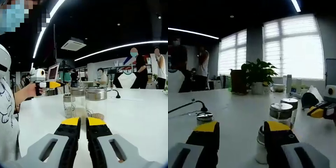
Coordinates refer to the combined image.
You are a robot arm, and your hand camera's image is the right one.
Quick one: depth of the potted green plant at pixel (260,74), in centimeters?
98.8 centimeters

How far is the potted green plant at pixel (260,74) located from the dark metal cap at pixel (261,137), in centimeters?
85.4 centimeters

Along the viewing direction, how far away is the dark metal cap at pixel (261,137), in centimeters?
15.9 centimeters

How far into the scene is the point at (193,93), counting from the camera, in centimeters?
82.9 centimeters

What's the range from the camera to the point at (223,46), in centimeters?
401.6 centimeters

